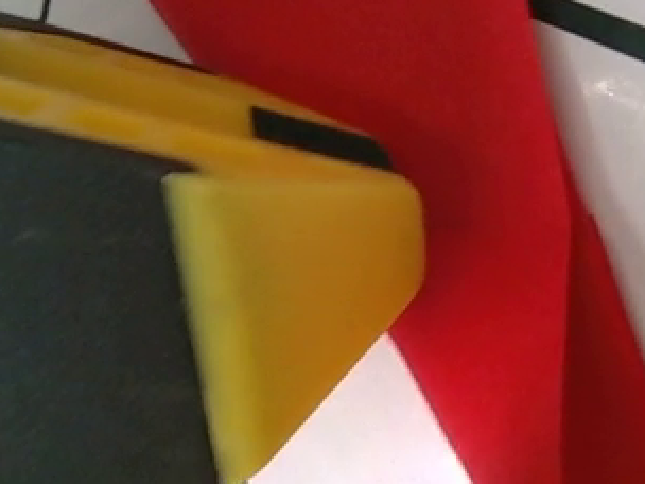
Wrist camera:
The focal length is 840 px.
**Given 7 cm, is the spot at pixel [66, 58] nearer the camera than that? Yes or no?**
no

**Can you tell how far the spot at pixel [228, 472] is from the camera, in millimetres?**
roughly 89 mm

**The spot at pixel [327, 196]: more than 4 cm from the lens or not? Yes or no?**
yes

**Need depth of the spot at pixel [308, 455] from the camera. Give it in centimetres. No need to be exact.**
roughly 15 cm

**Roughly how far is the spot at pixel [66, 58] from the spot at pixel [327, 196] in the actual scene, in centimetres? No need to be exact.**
roughly 5 cm

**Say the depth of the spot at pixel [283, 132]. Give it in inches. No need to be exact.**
roughly 5 in

